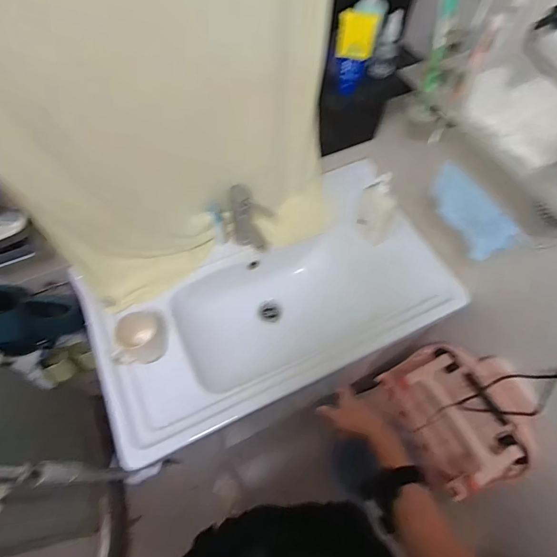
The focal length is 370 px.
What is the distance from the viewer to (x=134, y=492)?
53.41 inches

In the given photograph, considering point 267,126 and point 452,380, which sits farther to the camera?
point 452,380

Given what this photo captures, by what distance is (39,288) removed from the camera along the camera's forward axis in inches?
36.31

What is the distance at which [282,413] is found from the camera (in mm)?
1432

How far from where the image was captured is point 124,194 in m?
0.746

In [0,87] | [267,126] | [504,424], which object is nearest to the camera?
[0,87]

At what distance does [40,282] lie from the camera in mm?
916

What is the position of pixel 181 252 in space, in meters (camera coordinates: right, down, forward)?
(-0.237, -0.063, 0.897)

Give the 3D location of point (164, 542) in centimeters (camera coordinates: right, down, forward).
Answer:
(-40.8, 93.8, 131.0)

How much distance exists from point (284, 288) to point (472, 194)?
1.775ft

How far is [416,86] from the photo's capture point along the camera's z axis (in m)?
0.638

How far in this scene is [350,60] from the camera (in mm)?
610

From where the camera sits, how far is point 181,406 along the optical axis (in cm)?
80.5

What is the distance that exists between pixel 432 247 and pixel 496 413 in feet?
1.439

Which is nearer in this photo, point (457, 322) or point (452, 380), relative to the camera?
point (457, 322)

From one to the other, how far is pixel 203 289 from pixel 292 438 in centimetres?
80.5

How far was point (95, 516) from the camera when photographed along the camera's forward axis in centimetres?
129.3

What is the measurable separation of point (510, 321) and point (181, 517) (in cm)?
127.7

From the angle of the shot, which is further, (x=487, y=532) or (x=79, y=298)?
(x=487, y=532)

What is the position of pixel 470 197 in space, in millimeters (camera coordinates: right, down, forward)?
(306, -130, 589)

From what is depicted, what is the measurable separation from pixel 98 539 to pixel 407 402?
1.177 meters

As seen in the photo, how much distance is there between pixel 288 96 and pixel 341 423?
565mm

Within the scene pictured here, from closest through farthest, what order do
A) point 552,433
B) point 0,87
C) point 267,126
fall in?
point 0,87 < point 267,126 < point 552,433
